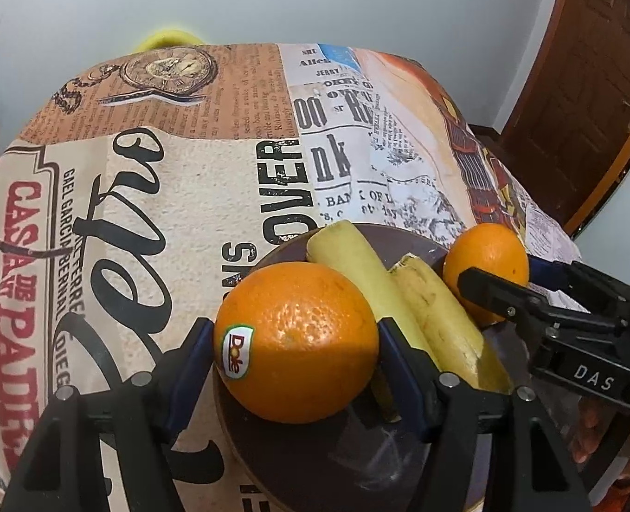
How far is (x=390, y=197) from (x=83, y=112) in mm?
326

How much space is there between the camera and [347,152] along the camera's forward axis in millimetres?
252

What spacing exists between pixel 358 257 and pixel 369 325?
53 millimetres

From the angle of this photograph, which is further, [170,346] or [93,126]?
[93,126]

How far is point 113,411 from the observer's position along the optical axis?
5.4 cm

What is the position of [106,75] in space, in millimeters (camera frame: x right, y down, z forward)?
(-246, -216, 221)

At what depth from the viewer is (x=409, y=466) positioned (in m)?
0.11

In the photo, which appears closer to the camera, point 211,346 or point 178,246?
point 211,346

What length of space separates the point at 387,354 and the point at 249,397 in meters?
0.05

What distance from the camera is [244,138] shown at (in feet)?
0.82

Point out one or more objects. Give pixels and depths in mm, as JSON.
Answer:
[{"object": "plate", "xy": [343, 483], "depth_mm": 100}, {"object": "newspaper-print cloth", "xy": [203, 182], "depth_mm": 209}]

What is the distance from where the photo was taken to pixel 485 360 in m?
0.12

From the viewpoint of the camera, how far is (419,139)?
0.901 ft

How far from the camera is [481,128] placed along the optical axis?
1.68 metres

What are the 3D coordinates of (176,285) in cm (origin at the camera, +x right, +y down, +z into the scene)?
(-8.3, 1.8, 15.7)

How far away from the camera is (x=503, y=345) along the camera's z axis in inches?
6.25

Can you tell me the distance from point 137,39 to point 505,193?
116.6 centimetres

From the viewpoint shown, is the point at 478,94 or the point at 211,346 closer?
the point at 211,346
